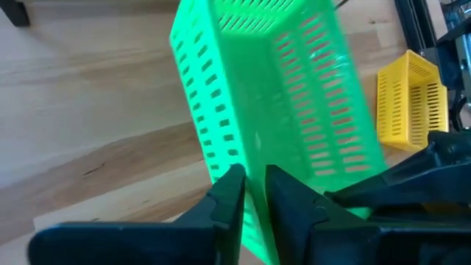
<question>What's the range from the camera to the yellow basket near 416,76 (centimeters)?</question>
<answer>42.0 cm</answer>
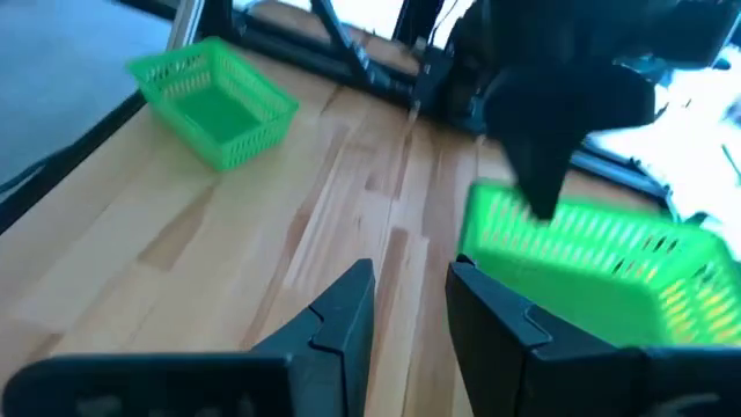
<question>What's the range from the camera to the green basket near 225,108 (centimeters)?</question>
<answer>45.9 cm</answer>
